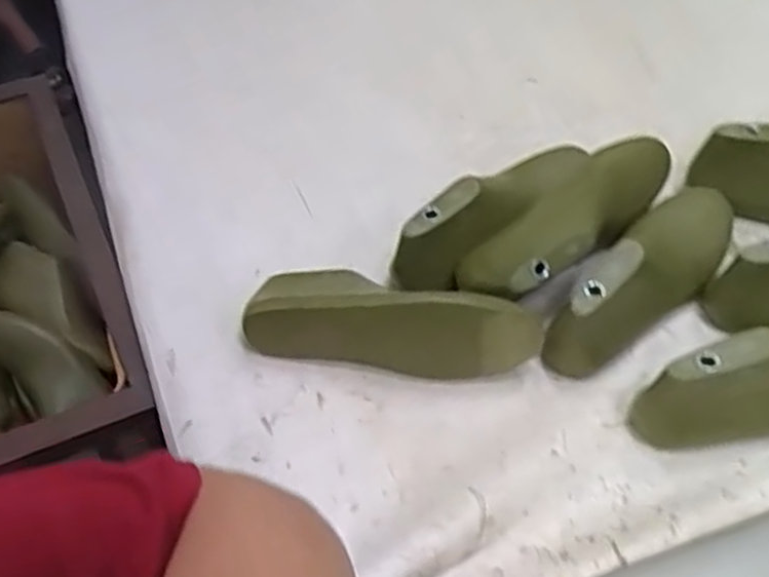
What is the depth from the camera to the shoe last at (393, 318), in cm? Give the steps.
Edges: (247, 302), (542, 344)
True span across the view ≈ 25.7 cm
Span in the image = √((542 - 247)² + (344 - 302)²) = 298 px
Focal length ≈ 760 px
Depth = focal length × true span / span in the image = 760 × 25.7 / 298 = 65.5 cm
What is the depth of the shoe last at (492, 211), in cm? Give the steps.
Edges: (415, 290), (563, 145)
True span across the view ≈ 19.4 cm
Span in the image = √((563 - 415)² + (290 - 145)²) = 207 px
Depth = focal length × true span / span in the image = 760 × 19.4 / 207 = 71.2 cm
